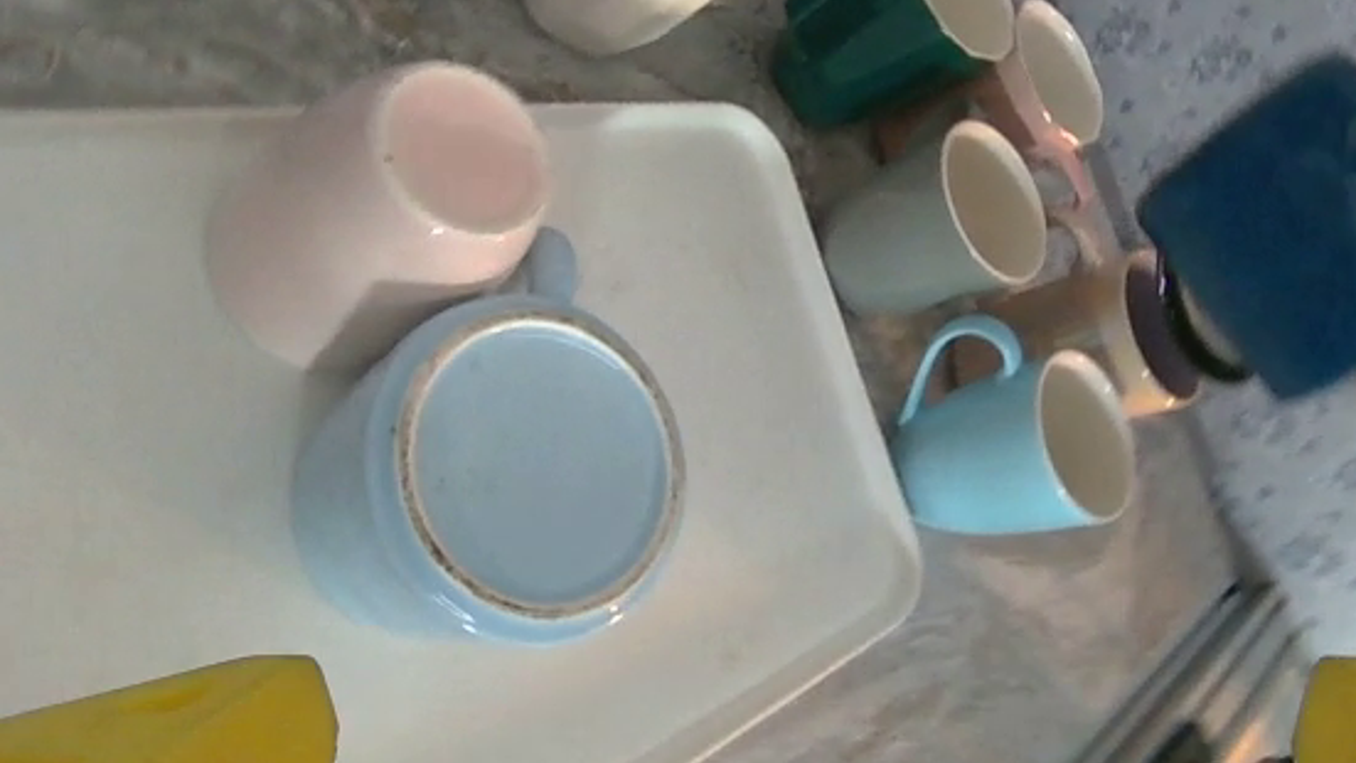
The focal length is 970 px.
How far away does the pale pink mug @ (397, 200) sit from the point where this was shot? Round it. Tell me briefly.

Around 10 inches.

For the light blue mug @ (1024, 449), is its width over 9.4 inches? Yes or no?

no

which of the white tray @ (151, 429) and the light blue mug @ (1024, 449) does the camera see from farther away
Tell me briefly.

The light blue mug.

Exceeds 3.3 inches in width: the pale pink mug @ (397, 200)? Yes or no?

no

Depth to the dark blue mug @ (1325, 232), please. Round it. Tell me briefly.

It's roughly 11 inches from the lens.

